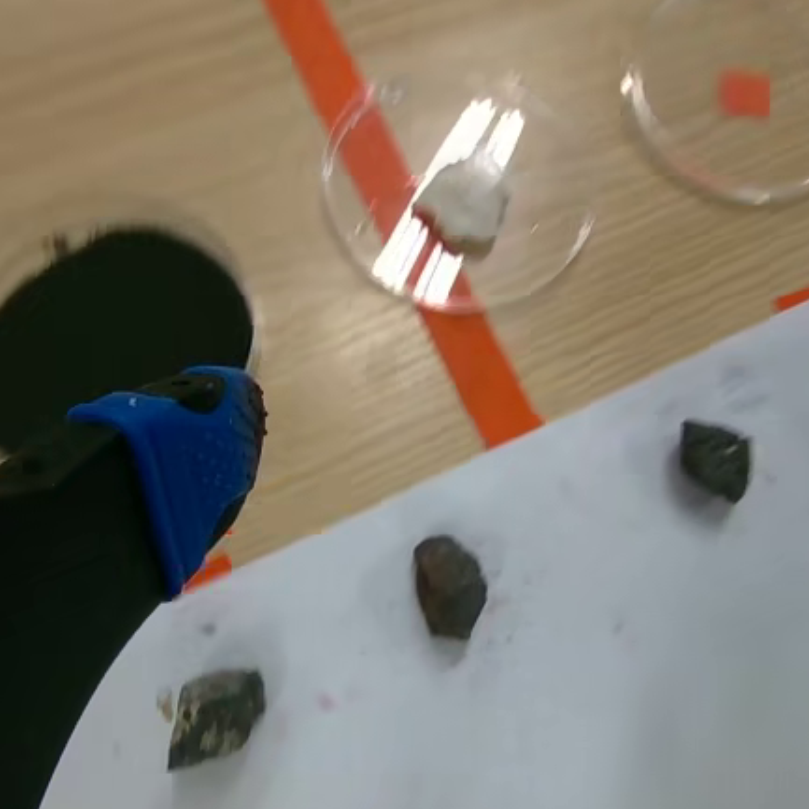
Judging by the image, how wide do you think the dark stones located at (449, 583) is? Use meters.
0.02 m.
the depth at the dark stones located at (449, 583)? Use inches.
8 in.
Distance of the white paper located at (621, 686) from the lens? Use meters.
0.21 m.
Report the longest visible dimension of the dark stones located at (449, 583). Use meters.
0.03 m.
